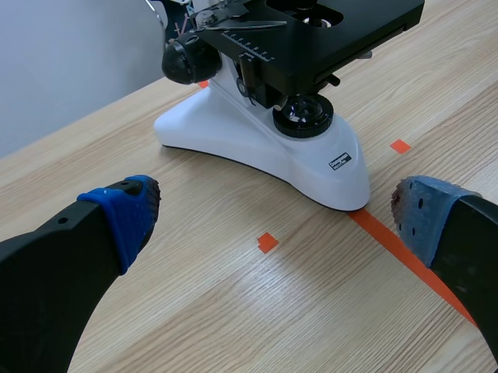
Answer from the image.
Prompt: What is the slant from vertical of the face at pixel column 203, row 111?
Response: 76 deg

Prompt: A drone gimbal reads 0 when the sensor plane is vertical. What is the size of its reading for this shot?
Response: 52 deg

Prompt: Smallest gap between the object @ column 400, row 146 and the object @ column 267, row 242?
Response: 20 centimeters

